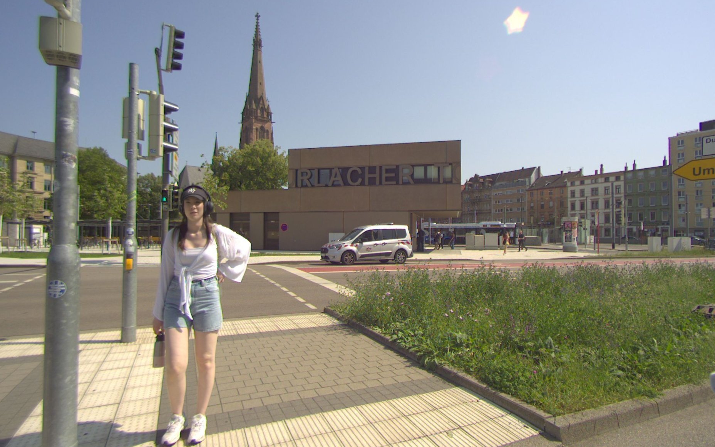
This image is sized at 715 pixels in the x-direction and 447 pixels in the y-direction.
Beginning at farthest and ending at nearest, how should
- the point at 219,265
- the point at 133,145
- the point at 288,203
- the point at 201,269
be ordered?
1. the point at 288,203
2. the point at 133,145
3. the point at 219,265
4. the point at 201,269

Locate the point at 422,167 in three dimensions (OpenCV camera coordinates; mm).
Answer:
(4654, -3834, 26874)

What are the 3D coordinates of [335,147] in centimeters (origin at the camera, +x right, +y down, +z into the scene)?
(-159, -543, 2829)

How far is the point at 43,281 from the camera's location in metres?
9.45

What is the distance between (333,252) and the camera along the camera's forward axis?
54.3ft

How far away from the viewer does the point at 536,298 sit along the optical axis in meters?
5.88

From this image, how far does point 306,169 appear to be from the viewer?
28.9 metres

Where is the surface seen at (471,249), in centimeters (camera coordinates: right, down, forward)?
(870, 191, 2888)

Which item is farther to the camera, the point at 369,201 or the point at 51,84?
the point at 369,201

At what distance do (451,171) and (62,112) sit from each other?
25520 mm

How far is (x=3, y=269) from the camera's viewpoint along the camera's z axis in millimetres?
12088

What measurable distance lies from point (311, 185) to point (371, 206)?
4944mm

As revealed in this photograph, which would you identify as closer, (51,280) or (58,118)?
(58,118)

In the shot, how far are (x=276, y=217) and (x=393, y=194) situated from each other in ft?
31.0

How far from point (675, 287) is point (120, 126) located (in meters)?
10.6

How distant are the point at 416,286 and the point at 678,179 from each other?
4901mm

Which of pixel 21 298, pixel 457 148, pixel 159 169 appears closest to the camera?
pixel 21 298

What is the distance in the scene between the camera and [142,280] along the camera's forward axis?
32.7 feet

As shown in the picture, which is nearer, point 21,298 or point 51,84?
point 51,84

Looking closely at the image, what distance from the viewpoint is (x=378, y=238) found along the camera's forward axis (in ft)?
57.2

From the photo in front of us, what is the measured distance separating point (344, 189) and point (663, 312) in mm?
23021

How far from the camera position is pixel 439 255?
21617mm

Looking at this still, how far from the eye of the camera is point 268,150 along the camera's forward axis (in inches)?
3074
